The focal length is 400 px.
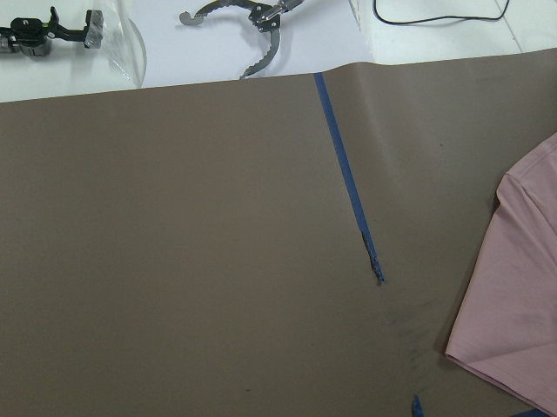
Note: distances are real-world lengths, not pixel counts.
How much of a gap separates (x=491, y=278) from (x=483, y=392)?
111 millimetres

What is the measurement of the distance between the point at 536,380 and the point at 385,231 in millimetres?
198

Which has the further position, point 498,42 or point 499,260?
point 498,42

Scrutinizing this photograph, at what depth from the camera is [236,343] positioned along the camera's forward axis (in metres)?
0.362

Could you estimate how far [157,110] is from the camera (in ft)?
1.430

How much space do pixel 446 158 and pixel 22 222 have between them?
44.3 centimetres

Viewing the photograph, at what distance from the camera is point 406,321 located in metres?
0.389

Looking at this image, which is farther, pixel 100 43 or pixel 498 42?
pixel 498 42

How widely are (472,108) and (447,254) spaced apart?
194 mm

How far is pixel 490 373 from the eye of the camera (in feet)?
1.248

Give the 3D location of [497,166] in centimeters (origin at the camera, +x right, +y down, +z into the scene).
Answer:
(25.2, -5.1, 46.6)

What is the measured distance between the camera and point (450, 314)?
1.302 ft

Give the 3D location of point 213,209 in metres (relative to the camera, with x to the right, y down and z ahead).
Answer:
(-0.065, -0.001, 0.405)

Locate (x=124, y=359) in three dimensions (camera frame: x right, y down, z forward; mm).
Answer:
(-132, 128, 347)

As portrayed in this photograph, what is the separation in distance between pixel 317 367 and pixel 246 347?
66 mm

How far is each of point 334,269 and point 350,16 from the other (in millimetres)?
450

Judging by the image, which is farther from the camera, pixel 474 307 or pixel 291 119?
pixel 291 119

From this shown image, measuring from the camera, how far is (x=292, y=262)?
395mm

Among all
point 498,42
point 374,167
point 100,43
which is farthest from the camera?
point 498,42

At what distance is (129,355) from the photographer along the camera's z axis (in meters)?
0.348

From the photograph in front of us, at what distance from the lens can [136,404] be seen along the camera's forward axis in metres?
0.336

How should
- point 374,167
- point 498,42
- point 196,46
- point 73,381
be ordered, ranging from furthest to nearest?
1. point 498,42
2. point 196,46
3. point 374,167
4. point 73,381

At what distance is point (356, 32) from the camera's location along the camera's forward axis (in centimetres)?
63.8
